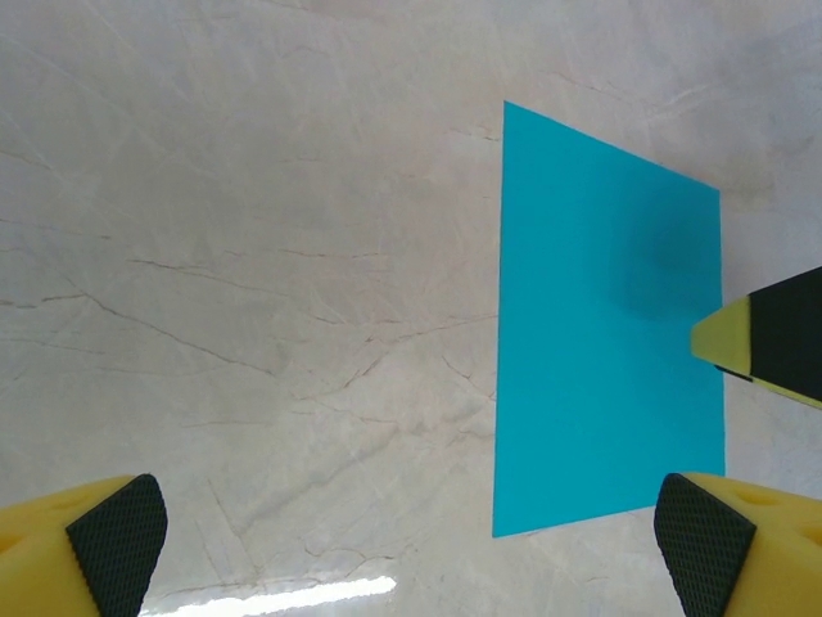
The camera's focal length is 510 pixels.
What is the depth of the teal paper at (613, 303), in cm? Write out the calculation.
True size ≈ 19.5 cm
Endpoints: (608, 513), (617, 150)
Size in the image = sqrt((617 - 608)^2 + (513 - 150)^2) = 363 px
Depth = focal length * true size / size in the image = 510 * 19.5 / 363 = 27.4 cm
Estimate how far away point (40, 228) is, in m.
0.137
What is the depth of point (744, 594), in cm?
7.0
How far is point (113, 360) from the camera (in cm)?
14.5
